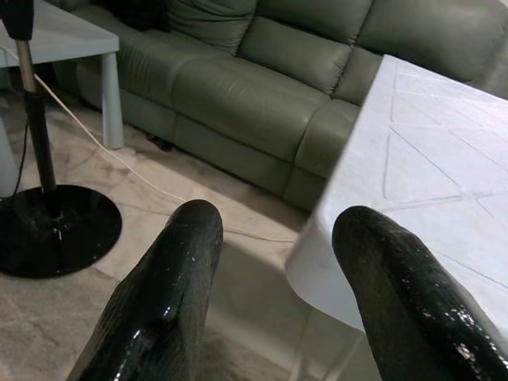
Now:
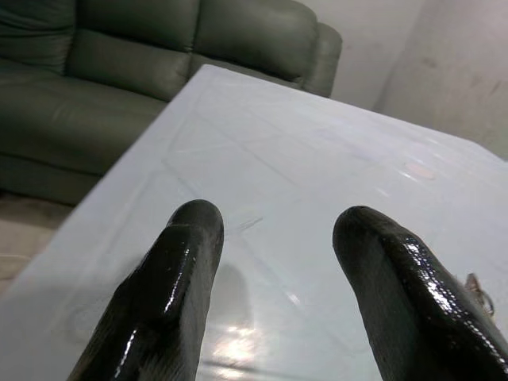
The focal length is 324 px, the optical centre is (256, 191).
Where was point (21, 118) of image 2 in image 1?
[205, 87]
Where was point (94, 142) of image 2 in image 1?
[257, 116]
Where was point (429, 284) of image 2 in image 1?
on the gripper
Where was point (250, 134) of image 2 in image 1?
[452, 122]
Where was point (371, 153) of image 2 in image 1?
out of view
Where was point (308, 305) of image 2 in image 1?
out of view
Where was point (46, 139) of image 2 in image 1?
[220, 107]
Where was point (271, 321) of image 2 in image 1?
out of view
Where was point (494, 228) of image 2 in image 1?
out of view
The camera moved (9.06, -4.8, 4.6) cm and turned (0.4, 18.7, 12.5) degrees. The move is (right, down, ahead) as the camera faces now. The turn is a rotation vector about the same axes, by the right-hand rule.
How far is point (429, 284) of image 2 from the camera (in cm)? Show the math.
Same point in image 1: it moves with the camera, so can't triangulate
Depth ≈ 6.3 cm
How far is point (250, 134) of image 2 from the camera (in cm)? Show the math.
Same point in image 1: (452, 122)
Lens distortion: small
Corrected for the turn = (452, 122) rotated by (-0.4, -18.7, -12.5) degrees = (312, 107)
Shift in x = 312 − 250 = 62 px
Pixels from centre = 312 − 256 = 56 px
Depth = (focal length × move right − pixels from centre × move ahead) / shift = (324 × 9.06 − 56 × 4.6) / 62 = (2935.44 − 257.6) / 62 = 2677.84 / 62 = 43.2 cm
